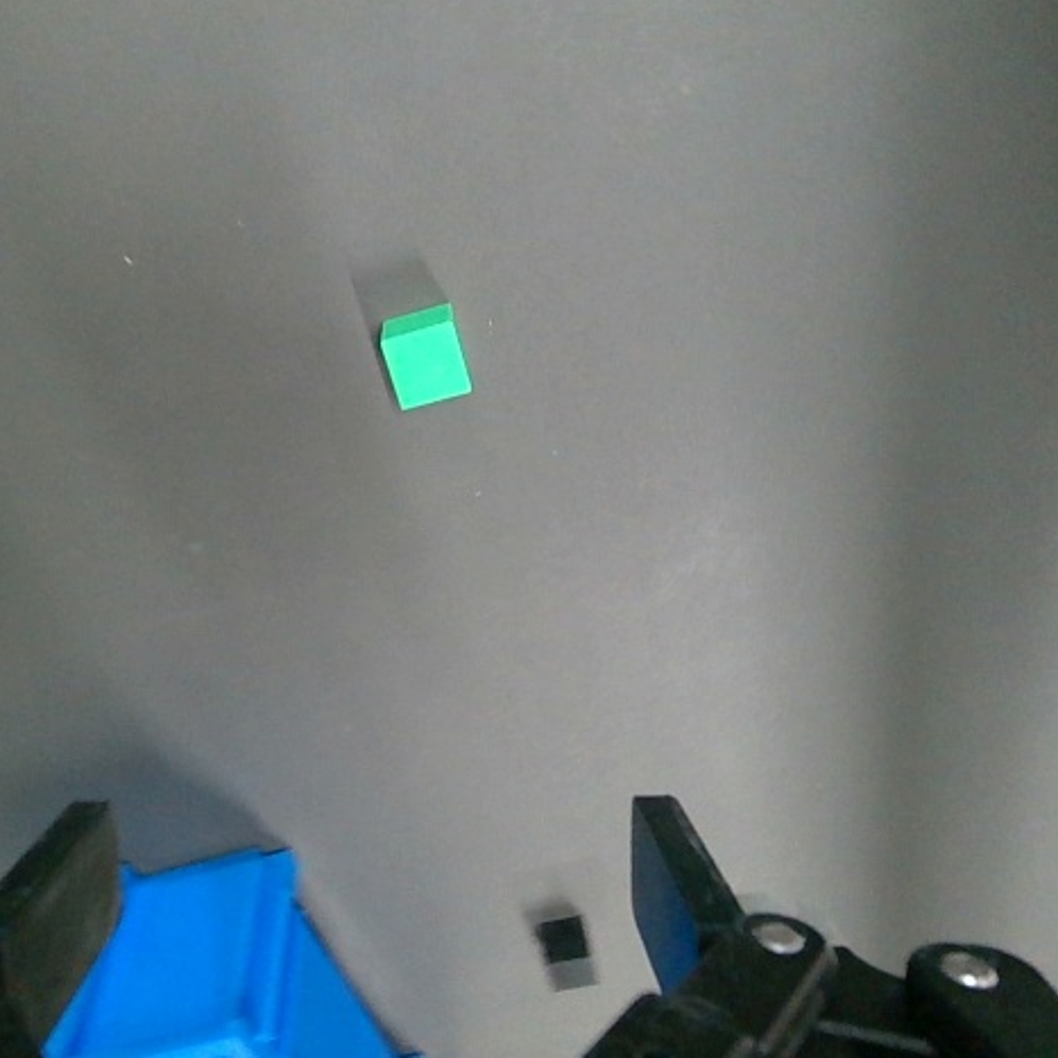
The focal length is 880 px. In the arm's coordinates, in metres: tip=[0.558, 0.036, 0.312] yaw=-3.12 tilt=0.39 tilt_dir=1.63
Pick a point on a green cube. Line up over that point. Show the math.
Green cube: at (427, 354)
Going straight down, the gripper lands at: (399, 379)
Gap right in the picture ~ 0.013 m
Gap up in the picture ~ 0.012 m
Picture right, in the arm's axes = (cos(yaw), sin(yaw)) = (cos(-3.12), sin(-3.12)) = (-1.000, -0.022)
Picture up, in the arm's axes = (-sin(yaw), cos(yaw)) = (0.022, -1.000)
Move = gap right * picture right + gap up * picture up = 0.013 * (-1.000, -0.022) + 0.012 * (0.022, -1.000) = (-0.013, -0.012) m
New position = tip + move = (0.558, 0.036) + (-0.013, -0.012) = (0.545, 0.024) m
Distance to move = sqrt((-0.013)**2 + (-0.012)**2) = 0.018 m
Lined up before the move (within 0.02 m)? 0.018 < 0.02, so yes
